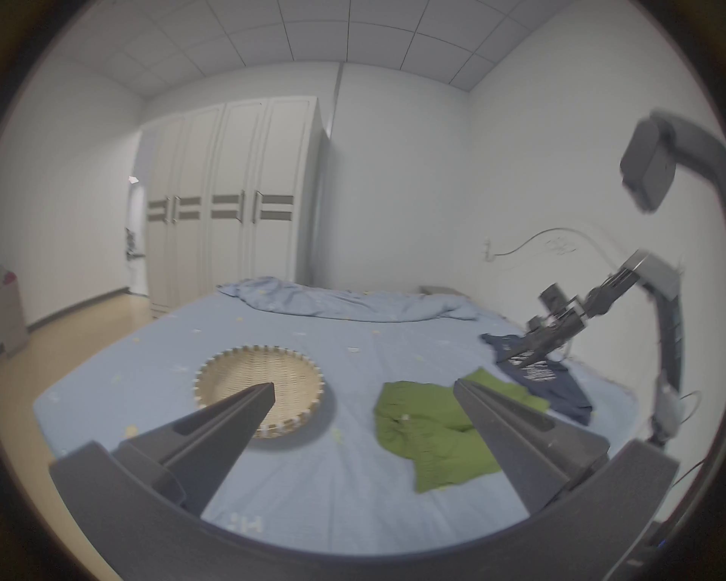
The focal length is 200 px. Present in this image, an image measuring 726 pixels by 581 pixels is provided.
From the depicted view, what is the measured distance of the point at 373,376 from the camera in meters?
0.54

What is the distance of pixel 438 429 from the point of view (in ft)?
1.00

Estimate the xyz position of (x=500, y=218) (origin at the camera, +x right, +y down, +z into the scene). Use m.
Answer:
(1.105, -0.581, 1.317)

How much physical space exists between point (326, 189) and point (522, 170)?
1.68 metres

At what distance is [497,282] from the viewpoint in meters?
1.33

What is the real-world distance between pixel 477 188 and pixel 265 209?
192.2 cm

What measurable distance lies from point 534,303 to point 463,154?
5.757 feet

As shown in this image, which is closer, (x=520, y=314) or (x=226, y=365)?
(x=226, y=365)

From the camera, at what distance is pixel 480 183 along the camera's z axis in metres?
1.58

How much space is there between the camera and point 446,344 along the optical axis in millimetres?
788

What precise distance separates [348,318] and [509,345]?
0.77 m

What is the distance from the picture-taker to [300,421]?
0.979 ft

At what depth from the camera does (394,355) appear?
2.190 feet

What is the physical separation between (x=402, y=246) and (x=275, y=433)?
1.90 meters

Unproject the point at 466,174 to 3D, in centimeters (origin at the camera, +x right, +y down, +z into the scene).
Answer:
(112.7, -126.8, 180.0)

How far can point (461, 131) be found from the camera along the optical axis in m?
1.67

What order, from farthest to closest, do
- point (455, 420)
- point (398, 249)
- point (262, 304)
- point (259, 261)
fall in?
1. point (398, 249)
2. point (259, 261)
3. point (262, 304)
4. point (455, 420)

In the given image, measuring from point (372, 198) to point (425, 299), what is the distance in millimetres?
1165

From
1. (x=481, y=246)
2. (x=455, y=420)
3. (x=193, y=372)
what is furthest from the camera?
(x=481, y=246)

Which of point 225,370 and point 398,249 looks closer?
point 225,370

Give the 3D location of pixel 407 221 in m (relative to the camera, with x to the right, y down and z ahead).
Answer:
(0.453, -0.692, 1.888)

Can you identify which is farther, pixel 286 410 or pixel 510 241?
pixel 510 241

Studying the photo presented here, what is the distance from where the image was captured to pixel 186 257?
1271mm
